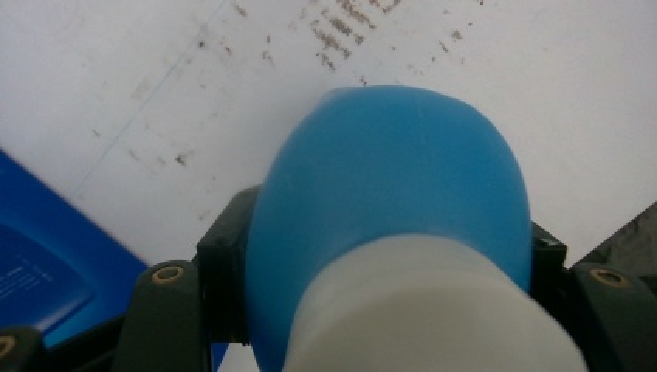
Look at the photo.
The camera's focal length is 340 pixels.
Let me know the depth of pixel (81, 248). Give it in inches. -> 8.5 in
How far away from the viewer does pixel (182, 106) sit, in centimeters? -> 21.8 cm
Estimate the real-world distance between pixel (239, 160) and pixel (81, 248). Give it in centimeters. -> 11.6 cm
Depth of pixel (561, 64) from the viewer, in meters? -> 0.211 m
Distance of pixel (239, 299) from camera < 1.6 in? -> no
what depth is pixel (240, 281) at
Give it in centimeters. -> 7.8 cm
